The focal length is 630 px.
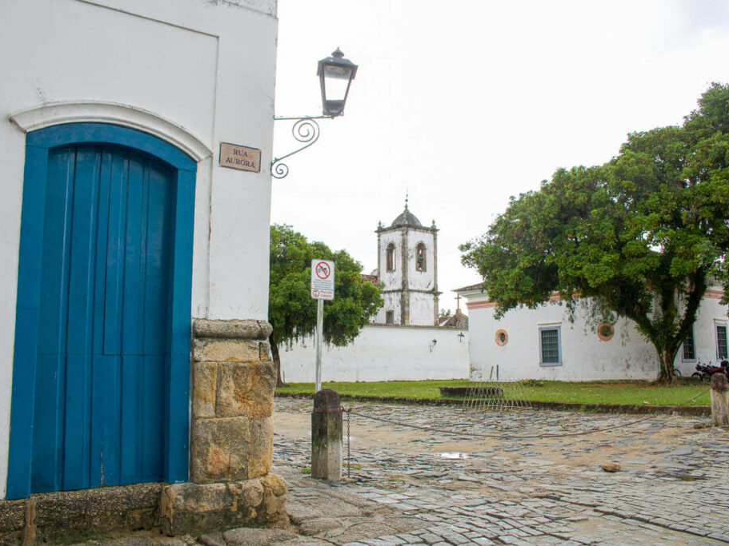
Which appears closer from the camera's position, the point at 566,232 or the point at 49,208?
the point at 49,208

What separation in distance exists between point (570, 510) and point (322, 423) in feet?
7.58

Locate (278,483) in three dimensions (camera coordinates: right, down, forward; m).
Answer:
(-0.59, 1.45, 4.32)

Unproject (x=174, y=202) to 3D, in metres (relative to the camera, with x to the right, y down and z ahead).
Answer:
(-1.32, -0.49, 4.38)

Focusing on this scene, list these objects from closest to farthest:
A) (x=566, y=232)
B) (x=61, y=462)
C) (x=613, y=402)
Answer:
1. (x=61, y=462)
2. (x=613, y=402)
3. (x=566, y=232)

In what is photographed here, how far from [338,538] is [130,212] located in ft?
8.43

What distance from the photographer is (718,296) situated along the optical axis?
2479 centimetres

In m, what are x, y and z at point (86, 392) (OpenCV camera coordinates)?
(-1.77, 0.77, 4.03)

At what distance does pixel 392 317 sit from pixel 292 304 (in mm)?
31382

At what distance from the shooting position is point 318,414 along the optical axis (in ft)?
19.5

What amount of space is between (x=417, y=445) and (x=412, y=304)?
44.3m

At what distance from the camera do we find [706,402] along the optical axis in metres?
12.5

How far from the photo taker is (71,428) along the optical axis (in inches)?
156

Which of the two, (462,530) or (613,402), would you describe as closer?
(462,530)

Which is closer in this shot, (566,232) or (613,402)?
(613,402)

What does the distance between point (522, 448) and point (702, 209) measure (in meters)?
12.3

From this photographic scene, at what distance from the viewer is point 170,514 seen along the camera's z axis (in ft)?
13.0

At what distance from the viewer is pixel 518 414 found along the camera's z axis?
12429 mm

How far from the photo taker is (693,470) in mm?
6534

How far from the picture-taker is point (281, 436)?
9745mm

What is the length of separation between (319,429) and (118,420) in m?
2.22

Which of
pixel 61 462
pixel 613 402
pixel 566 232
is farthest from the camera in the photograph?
pixel 566 232

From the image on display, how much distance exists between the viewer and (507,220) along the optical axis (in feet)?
69.1
